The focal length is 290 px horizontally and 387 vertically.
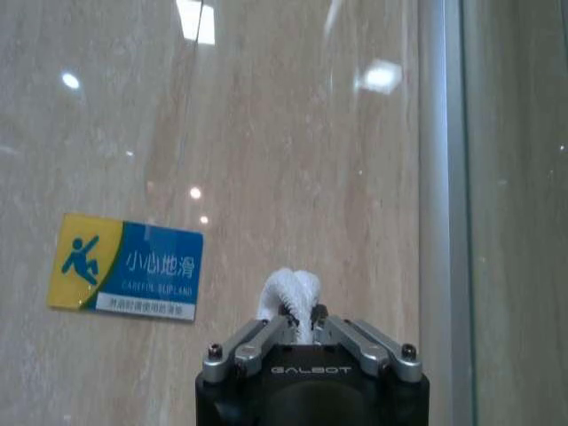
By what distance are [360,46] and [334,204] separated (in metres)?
0.148

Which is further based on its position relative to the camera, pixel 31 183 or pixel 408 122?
pixel 408 122

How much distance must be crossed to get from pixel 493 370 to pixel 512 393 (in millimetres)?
24

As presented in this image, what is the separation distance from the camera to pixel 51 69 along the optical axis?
0.264m

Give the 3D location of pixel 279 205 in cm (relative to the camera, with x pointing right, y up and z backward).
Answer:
(-0.8, 1.0, -27.7)

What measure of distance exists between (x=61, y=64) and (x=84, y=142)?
6.3 centimetres

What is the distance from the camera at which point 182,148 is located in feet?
0.890

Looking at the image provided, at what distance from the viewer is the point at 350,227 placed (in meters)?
0.285

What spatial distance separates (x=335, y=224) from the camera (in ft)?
0.931

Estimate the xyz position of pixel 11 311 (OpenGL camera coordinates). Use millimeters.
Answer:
(-217, -55, -226)

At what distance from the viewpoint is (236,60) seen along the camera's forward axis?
0.297m

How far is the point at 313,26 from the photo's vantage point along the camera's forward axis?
0.322m

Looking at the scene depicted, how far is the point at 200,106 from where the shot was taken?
28.2 cm

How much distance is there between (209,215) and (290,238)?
77 mm

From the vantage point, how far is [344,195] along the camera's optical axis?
291 mm

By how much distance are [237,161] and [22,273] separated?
0.188 metres

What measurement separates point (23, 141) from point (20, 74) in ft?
0.160

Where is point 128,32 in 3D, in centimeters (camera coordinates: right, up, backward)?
(-15.7, 13.8, -28.3)

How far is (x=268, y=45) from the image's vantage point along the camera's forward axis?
308mm
